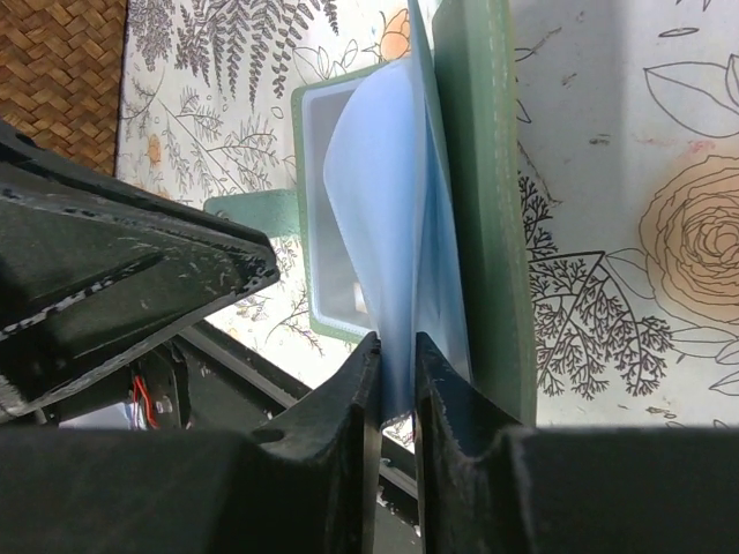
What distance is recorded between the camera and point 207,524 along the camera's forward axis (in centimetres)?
3.1

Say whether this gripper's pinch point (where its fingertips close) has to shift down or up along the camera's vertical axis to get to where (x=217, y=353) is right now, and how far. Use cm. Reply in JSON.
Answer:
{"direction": "down", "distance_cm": 2.9}

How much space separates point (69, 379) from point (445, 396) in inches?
4.51

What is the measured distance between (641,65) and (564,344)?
76mm

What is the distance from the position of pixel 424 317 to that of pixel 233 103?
16.7cm

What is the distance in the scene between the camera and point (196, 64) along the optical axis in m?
0.27

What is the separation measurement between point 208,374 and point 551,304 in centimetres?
25.5

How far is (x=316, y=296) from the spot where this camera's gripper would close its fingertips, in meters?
0.07

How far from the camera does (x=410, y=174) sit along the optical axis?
0.14 metres

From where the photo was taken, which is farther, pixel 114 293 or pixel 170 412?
pixel 170 412

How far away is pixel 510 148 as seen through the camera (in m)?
0.14

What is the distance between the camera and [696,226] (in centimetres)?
11.2

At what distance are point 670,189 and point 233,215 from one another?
17.8cm

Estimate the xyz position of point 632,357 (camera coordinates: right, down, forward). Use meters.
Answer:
(0.071, 0.022, 0.129)

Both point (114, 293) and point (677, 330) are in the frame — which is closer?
point (677, 330)

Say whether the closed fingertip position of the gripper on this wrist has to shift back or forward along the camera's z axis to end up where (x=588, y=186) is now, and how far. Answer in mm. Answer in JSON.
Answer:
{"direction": "back", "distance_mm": 20}

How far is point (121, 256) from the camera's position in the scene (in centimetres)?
14.7

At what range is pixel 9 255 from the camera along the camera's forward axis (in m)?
0.14

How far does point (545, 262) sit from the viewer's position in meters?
0.14

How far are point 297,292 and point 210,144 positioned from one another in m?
0.10

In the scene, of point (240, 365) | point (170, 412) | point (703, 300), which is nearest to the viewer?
point (703, 300)

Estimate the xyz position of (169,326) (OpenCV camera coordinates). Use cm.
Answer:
(-6.1, 1.5, 15.6)

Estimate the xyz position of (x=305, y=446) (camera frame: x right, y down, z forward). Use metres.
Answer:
(-0.009, 0.023, 0.069)

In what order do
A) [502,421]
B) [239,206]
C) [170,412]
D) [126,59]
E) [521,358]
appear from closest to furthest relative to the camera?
[502,421], [521,358], [239,206], [126,59], [170,412]

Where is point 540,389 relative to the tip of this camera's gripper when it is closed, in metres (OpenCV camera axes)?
(0.045, 0.015, 0.003)

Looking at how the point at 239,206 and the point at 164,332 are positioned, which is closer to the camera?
the point at 164,332

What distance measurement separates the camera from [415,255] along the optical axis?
140 mm
